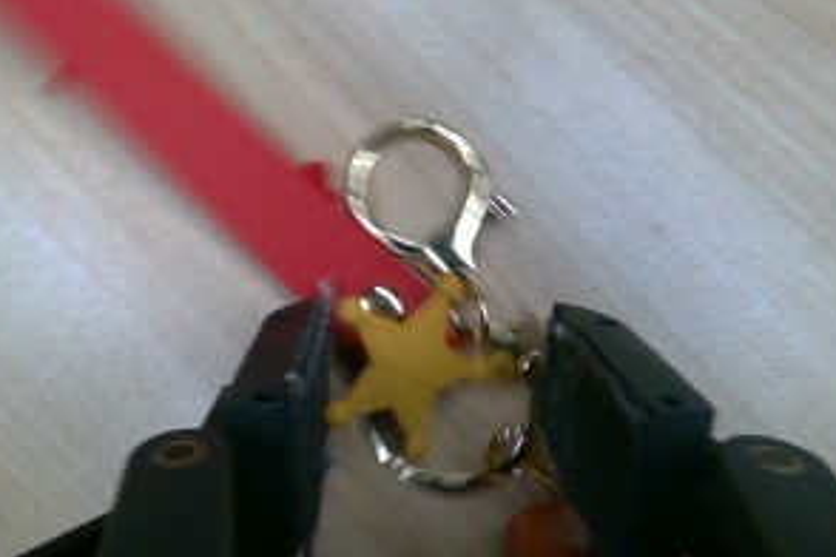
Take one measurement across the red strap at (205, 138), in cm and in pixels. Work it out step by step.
Actual size ≈ 1.6 cm
Edge pixels: (172, 174), (234, 108)
Apparent size = √((234 - 172)² + (174 - 108)²) = 91 px
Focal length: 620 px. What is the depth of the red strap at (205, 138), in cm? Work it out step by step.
Depth = focal length × actual size / apparent size = 620 × 1.6 / 91 = 10.9 cm
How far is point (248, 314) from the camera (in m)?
0.109
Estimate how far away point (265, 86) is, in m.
0.108
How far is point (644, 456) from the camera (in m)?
0.069
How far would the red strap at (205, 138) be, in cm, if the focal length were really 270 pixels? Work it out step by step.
Depth = focal length × actual size / apparent size = 270 × 1.6 / 91 = 4.7 cm
